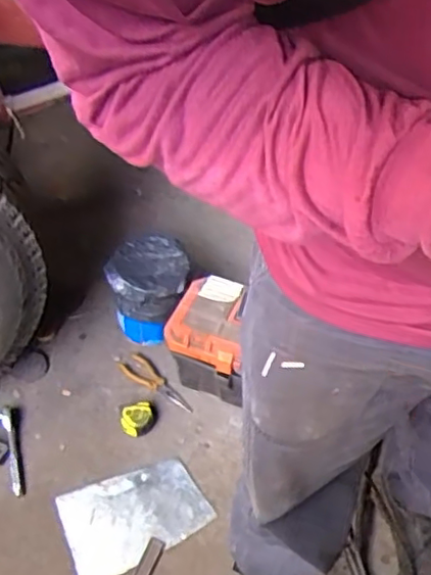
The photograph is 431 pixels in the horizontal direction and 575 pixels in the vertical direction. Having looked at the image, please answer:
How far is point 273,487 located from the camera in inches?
28.09

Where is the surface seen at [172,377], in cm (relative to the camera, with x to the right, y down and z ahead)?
(-10.1, 21.0, 149.6)

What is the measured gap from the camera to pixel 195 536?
3.971 ft

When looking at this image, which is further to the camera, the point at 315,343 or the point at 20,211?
the point at 20,211

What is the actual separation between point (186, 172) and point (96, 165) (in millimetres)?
1762

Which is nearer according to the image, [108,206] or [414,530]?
[414,530]

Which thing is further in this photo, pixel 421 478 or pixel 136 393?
pixel 136 393

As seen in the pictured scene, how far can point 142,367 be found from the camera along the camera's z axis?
1.517m

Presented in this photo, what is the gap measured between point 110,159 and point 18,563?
4.231 ft

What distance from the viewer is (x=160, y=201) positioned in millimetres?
2063

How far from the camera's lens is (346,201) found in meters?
0.292

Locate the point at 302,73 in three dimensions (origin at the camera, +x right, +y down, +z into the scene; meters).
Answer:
(0.046, -0.113, 0.322)

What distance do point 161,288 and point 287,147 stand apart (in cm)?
113.6

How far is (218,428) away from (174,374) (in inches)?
7.45

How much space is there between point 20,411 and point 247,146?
47.79 inches

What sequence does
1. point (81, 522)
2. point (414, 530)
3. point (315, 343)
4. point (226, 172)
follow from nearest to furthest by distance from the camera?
point (226, 172) → point (315, 343) → point (414, 530) → point (81, 522)

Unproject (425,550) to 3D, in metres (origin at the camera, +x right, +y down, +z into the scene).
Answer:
(0.360, 0.450, 1.088)

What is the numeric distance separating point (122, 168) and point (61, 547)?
1.250 meters

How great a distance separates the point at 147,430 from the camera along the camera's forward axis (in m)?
1.360

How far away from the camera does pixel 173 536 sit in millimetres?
1211

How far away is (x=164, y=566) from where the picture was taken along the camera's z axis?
117.9cm

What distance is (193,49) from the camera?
1.072 ft

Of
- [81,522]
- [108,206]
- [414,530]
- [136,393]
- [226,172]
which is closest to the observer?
[226,172]
